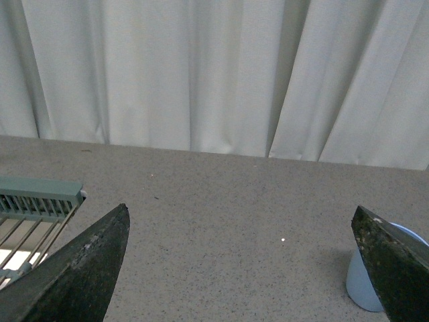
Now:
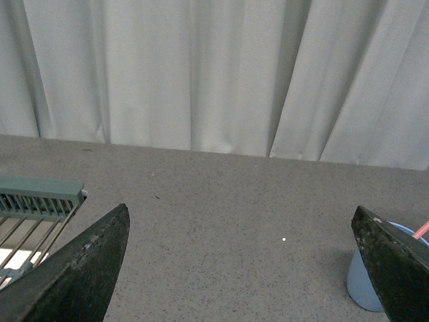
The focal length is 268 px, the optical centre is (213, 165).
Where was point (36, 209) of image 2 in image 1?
[35, 210]
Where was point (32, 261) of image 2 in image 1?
[31, 262]
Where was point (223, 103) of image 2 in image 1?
[222, 103]
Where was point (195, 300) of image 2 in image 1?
[194, 300]
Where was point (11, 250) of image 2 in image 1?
[10, 251]
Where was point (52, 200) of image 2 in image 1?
[51, 200]
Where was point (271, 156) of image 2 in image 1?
[270, 156]
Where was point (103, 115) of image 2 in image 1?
[102, 116]
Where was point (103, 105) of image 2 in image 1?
[102, 106]
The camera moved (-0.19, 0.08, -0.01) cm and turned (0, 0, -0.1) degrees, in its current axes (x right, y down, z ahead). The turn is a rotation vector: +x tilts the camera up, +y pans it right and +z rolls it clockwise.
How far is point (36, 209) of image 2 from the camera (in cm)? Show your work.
Match in image 1: (35, 210)
Lens distortion: small
Corrected for the turn = (35, 210) rotated by (0, 0, 0.1) degrees = (35, 210)
Shift in x = 35 − 36 = -1 px, too small to triangulate
Depth ≈ 50.8 cm
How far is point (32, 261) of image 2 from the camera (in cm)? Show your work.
Match in image 1: (31, 262)
Lens distortion: small
Corrected for the turn = (31, 262) rotated by (0, 0, 0.1) degrees = (31, 262)
Shift in x = 31 − 32 = -1 px, too small to triangulate
Depth ≈ 42.7 cm
